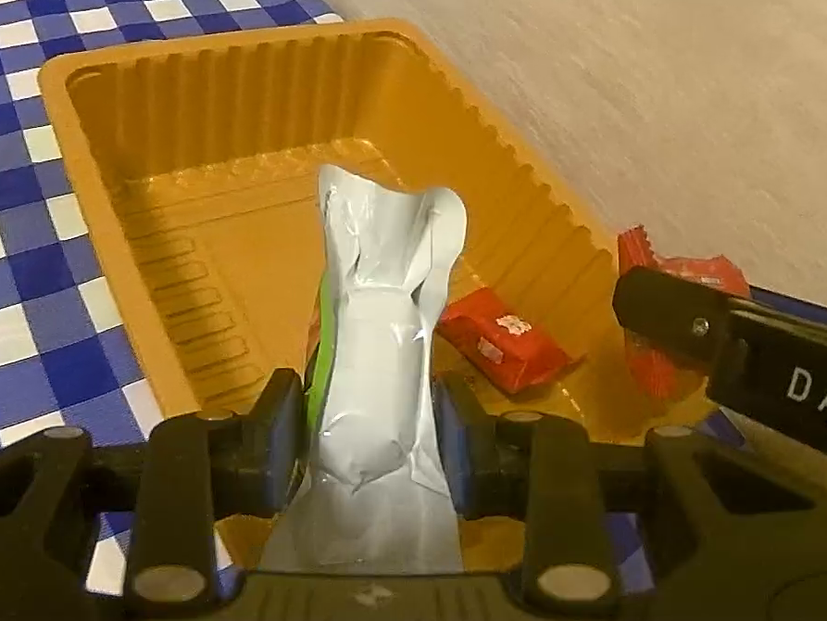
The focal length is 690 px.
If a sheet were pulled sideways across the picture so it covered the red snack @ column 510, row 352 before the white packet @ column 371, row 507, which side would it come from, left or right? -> right
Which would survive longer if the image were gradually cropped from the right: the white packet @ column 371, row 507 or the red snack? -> the white packet
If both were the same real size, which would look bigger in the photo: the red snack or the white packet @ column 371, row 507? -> the white packet
